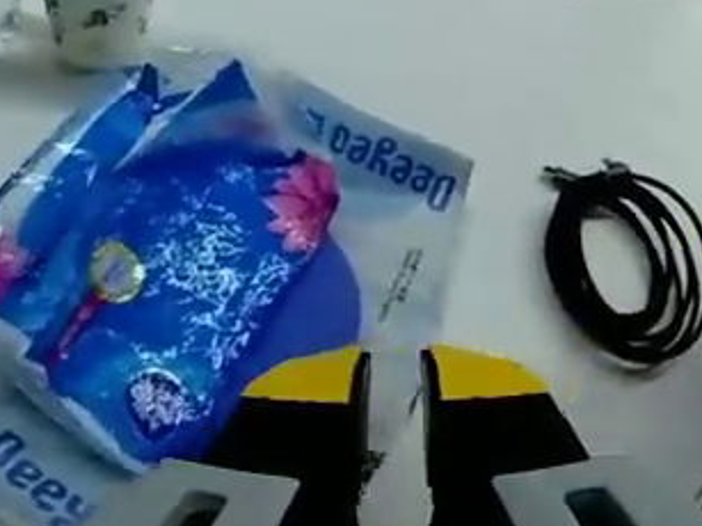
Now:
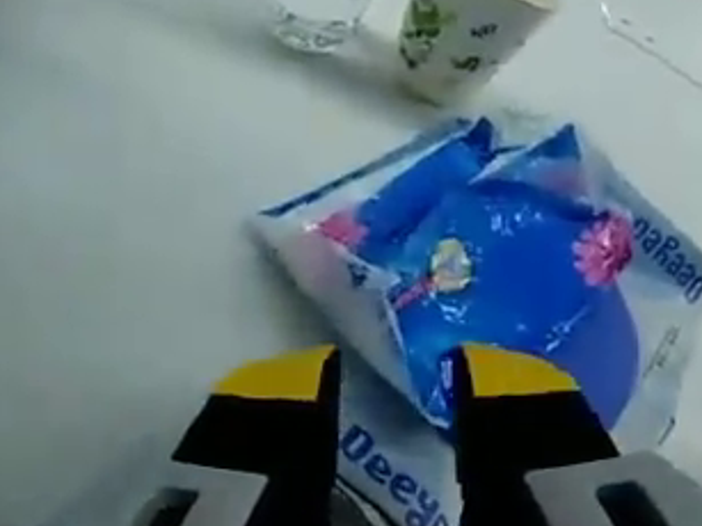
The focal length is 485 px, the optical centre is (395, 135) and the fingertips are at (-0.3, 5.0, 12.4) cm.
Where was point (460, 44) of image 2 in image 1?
[78, 3]
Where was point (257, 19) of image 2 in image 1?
out of view
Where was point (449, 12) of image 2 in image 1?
out of view
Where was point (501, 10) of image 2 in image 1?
out of view
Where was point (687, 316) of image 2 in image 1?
[436, 229]
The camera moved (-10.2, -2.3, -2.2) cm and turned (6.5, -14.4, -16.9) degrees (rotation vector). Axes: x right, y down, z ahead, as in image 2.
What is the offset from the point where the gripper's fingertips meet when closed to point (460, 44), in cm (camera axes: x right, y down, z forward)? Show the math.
In image 1: (78, 3)
Lens distortion: too large to triangulate
Depth ≈ 22.7 cm
Right of the camera = (x − centre x) × depth / focal length = (460 − 395) × 22.7 / 485 = 3.0 cm
Down from the camera = (y − centre y) × depth / focal length = (44 − 135) × 22.7 / 485 = -4.3 cm
From the fingertips = (right, down, depth) − fingertips = (3.0, -4.3, 22.7) − (-0.3, 5.0, 12.4) = (3.3, -9.3, 10.3) cm
Between the fingers? no
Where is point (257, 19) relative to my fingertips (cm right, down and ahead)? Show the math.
In image 1: out of view, so can't triangulate
Depth ≈ 25.8 cm
Right of the camera ≈ -7.8 cm
Down from the camera ≈ -6.5 cm
From the fingertips = (right, down, depth) − fingertips = (-7.8, -6.5, 25.8) − (-0.3, 5.0, 12.4) = (-7.5, -11.5, 13.4) cm
Between the fingers? no
